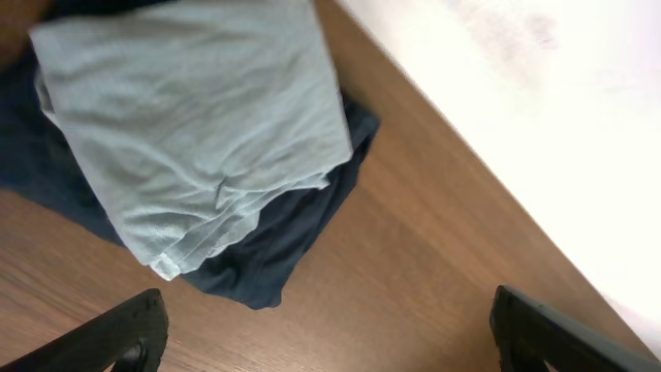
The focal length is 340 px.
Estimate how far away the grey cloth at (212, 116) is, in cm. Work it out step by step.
Physical span ≈ 19.3 cm
Edges: (77, 161), (335, 77)
Apparent span = √((335 - 77)² + (161 - 77)²) = 271 px
Depth = focal length · physical span / apparent span = 340 · 19.3 / 271 = 24.2 cm
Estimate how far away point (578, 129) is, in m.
0.341
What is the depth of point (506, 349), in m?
0.087
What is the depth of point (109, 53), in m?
0.208
